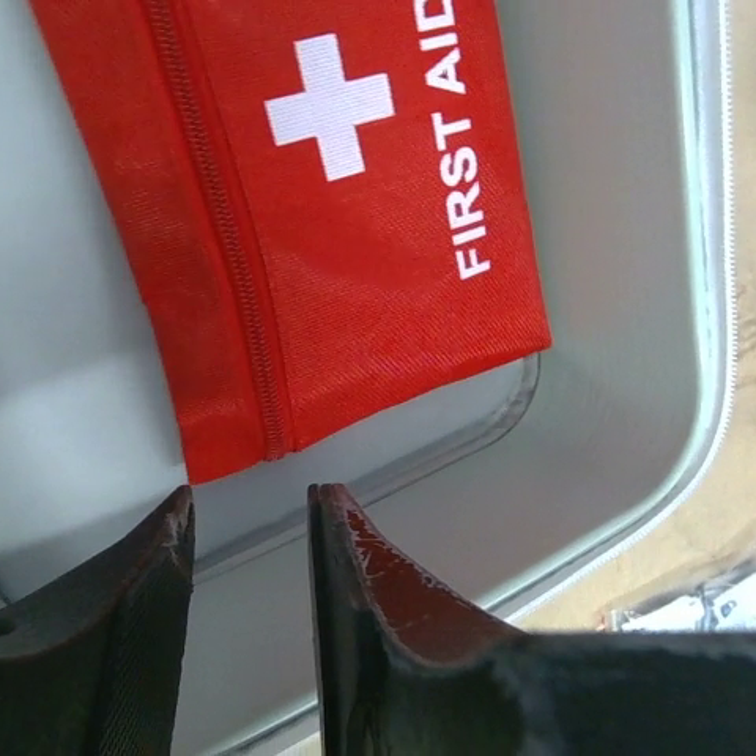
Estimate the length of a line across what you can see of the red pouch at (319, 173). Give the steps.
Physical size ≈ 12.2 cm
Edge pixels: (124, 239), (511, 110)
Size in pixels = √((511 - 124)² + (239 - 110)²) = 408 px
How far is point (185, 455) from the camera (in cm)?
20.2
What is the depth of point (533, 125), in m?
0.22
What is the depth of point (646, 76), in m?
0.18
